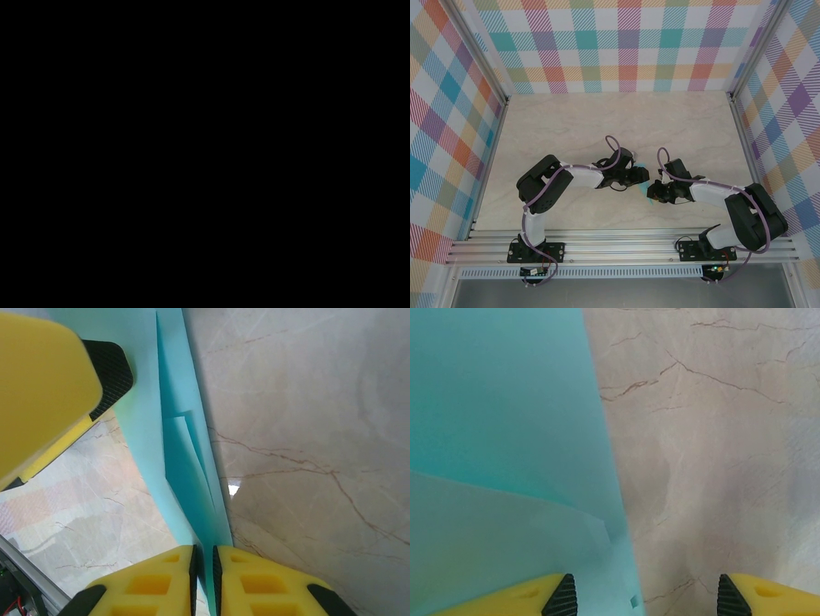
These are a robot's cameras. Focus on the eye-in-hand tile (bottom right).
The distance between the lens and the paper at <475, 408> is 3.0 in.
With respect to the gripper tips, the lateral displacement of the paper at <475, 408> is 1.4 in to the left.
